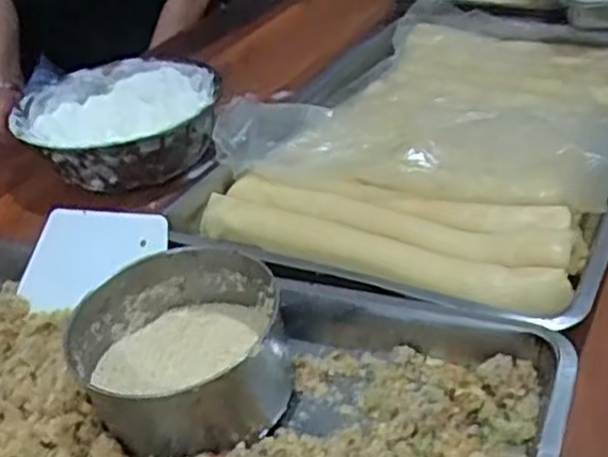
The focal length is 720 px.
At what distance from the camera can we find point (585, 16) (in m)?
0.896

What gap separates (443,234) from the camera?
2.056 ft

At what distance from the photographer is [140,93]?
88.2cm

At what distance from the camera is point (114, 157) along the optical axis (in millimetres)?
750

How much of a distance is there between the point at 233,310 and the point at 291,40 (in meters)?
0.820

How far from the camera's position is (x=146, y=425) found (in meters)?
0.458

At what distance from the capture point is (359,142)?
2.426 feet

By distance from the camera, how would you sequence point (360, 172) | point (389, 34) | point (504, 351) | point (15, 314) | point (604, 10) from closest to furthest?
point (504, 351), point (15, 314), point (360, 172), point (604, 10), point (389, 34)

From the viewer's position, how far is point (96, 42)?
1383 mm

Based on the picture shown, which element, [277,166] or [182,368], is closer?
[182,368]

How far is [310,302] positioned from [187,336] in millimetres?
92

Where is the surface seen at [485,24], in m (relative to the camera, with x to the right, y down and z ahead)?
(0.252, -0.283, 0.992)

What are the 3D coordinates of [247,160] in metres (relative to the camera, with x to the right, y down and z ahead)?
(-0.055, -0.067, 0.727)

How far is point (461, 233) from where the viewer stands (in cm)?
62.2

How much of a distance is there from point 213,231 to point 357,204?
141mm

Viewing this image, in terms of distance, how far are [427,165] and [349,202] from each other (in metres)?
0.081

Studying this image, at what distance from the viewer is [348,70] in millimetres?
1188

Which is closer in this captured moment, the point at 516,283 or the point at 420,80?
the point at 516,283

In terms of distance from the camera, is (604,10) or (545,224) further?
(604,10)

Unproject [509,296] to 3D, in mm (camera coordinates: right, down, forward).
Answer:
(162, 54, 555)

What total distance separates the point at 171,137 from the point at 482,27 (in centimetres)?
48.1

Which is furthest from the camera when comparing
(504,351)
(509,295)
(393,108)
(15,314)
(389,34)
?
(389,34)

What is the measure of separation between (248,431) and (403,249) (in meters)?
0.224
